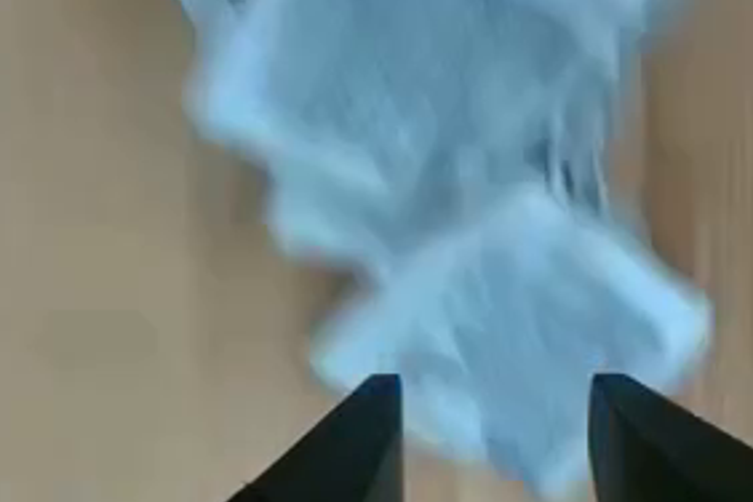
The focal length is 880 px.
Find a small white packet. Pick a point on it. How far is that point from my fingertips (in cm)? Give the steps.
Where the fingertips would meet: at (519, 427), depth ≈ 10.9 cm
Small white packet: at (530, 303), depth ≈ 14.6 cm
Forward = object depth - fingertip depth = 14.6 - 10.9 = 3.7 cm
Right of the fingertips ≈ 0.5 cm
Down from the fingertips ≈ -1.4 cm
Distance = sqrt(forward^2 + right^2 + down^2) = sqrt(3.7^2 + 0.5^2 + (-1.4)^2) = 4.0 cm
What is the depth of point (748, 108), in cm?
14.4
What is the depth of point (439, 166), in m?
0.139
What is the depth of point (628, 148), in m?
0.145
